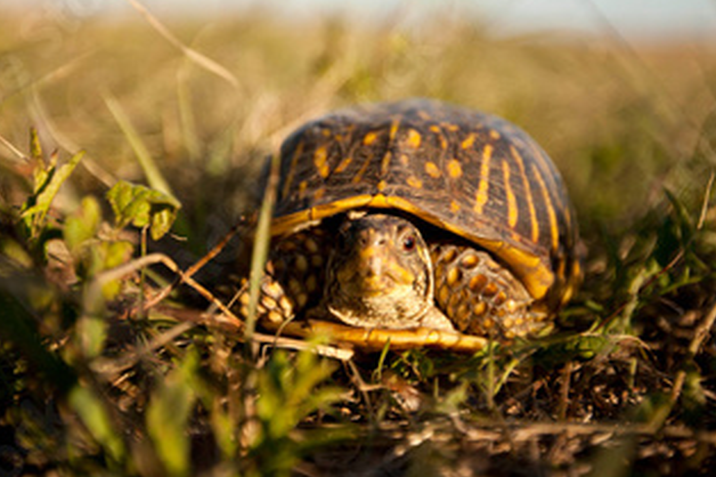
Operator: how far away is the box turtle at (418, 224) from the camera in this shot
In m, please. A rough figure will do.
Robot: 0.24 metres
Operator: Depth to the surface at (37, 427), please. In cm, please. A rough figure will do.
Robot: 15 centimetres
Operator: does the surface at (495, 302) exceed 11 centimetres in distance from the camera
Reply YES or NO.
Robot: YES
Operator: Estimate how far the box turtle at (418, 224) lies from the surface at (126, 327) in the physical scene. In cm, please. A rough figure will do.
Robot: 10 centimetres
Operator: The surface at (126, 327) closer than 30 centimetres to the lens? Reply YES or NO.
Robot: YES
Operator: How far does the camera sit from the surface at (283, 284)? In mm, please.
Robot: 231 millimetres
